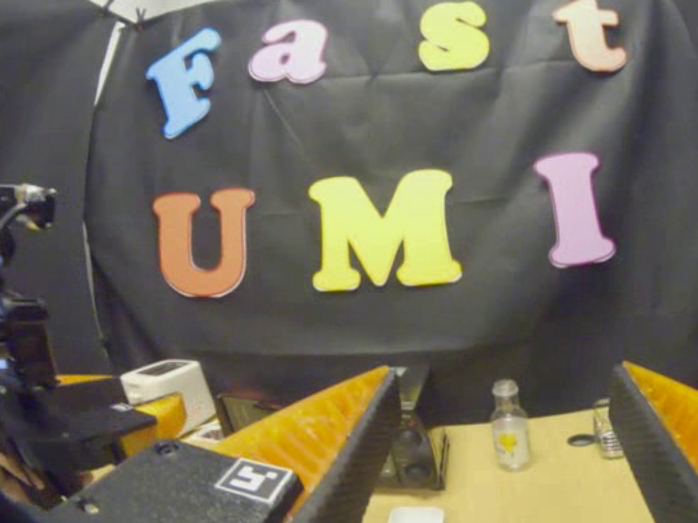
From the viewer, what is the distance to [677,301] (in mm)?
799

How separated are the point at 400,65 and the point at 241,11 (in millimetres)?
615

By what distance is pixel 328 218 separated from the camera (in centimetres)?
106.8

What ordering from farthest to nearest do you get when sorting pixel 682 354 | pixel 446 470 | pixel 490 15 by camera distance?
pixel 490 15
pixel 682 354
pixel 446 470

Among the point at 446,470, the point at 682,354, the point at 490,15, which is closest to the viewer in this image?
the point at 446,470

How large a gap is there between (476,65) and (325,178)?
0.52m

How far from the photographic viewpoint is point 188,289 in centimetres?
112.0

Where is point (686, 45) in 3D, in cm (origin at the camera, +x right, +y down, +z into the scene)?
(89.9, -68.7, 76.4)

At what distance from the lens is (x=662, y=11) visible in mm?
794

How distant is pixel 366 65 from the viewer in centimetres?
105.9

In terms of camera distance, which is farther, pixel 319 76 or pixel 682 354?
pixel 319 76

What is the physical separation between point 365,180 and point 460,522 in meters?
0.86

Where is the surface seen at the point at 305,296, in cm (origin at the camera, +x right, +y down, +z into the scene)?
(-11.2, 9.9, 107.3)

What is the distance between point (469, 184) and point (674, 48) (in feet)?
2.51

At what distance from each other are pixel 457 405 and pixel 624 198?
71.0 centimetres

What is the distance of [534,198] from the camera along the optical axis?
927mm

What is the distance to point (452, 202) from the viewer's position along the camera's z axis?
99.3 cm

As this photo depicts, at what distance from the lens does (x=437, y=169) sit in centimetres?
100.8

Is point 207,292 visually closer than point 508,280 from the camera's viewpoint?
No

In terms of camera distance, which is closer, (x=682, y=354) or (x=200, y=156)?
(x=682, y=354)

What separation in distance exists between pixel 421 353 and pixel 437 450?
361mm

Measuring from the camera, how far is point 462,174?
98.8cm

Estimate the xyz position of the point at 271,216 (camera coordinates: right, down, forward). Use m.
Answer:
(-0.205, -0.123, 1.089)
